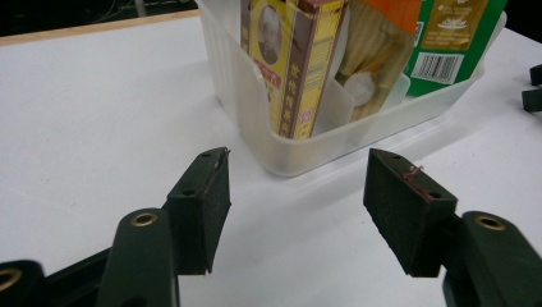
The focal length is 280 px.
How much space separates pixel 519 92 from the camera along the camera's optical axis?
325 mm

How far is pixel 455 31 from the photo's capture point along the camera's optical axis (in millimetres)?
250

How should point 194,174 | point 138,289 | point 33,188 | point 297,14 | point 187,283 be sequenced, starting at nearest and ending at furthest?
point 138,289 → point 194,174 → point 297,14 → point 187,283 → point 33,188

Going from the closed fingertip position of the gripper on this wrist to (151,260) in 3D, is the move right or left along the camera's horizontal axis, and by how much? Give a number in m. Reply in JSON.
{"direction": "left", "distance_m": 0.033}

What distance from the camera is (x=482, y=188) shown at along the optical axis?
22.7cm

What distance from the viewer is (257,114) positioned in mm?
175

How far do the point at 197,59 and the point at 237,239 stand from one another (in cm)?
21.3

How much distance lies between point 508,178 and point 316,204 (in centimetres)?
17.5

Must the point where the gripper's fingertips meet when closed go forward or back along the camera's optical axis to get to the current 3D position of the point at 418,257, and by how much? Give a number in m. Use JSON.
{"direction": "back", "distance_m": 0.040}

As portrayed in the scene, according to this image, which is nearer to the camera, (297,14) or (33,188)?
(297,14)

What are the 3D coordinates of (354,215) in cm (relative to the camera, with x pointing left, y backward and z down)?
(-6.0, -20.1, 4.5)

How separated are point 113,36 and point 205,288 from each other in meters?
0.309

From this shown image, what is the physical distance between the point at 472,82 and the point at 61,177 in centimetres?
33.6

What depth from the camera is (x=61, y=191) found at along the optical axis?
0.192 m

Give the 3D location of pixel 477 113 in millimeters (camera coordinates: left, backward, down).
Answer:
(-219, -293, -43)

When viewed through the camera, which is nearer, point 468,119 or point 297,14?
point 297,14

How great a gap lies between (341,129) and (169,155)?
0.437 ft

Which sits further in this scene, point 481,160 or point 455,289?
point 481,160

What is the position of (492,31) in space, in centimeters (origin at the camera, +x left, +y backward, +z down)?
(-19.4, -24.1, -10.7)

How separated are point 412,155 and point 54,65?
358 mm

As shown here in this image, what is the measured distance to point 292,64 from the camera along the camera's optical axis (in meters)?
0.153

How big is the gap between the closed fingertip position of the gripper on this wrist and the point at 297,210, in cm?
9.3

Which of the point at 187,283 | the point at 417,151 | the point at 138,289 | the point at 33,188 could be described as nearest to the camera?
the point at 138,289

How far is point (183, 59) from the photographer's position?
0.306 m

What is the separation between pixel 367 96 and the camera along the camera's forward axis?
19.4 centimetres

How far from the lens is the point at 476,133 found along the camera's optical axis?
271 millimetres

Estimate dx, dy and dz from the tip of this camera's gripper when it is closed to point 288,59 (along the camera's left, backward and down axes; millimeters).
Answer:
(0, -40, -60)
